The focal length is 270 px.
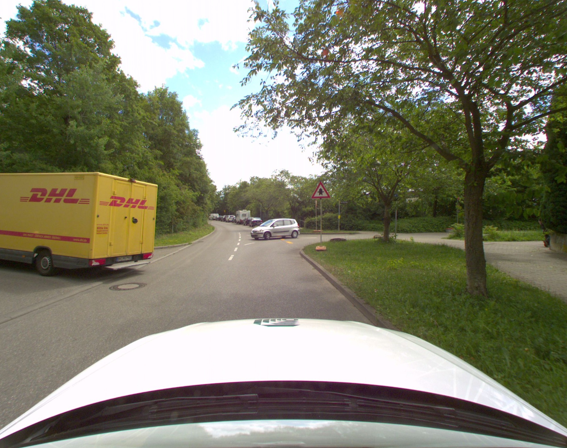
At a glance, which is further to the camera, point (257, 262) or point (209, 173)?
point (209, 173)

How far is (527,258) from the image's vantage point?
31.2 feet

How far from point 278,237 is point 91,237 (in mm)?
16518

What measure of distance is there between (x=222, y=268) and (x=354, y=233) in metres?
17.7

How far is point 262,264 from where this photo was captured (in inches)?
356

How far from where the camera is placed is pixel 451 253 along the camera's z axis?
1039 cm

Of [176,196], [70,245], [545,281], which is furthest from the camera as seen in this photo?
[176,196]

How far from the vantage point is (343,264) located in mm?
8260

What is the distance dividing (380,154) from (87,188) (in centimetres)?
728

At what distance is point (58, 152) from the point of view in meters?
14.7

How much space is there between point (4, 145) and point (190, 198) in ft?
38.3

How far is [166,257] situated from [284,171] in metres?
17.7

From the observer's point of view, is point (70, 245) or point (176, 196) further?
point (176, 196)

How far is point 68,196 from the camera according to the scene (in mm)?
6642

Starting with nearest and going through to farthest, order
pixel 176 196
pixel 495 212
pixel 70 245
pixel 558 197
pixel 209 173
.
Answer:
pixel 70 245 → pixel 558 197 → pixel 176 196 → pixel 495 212 → pixel 209 173

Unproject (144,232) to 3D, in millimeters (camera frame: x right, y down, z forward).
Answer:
(-4018, 231, 7713)

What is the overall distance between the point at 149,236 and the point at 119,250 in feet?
3.62

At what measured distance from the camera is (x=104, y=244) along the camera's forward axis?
652cm

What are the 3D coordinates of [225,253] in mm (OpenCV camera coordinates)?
(-2675, 1316, 12392)

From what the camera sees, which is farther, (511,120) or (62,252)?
(62,252)

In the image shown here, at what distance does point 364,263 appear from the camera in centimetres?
811

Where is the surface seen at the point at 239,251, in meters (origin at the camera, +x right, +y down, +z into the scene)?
(-2.13, 1.27, 12.88)

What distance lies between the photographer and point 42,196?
6934 millimetres
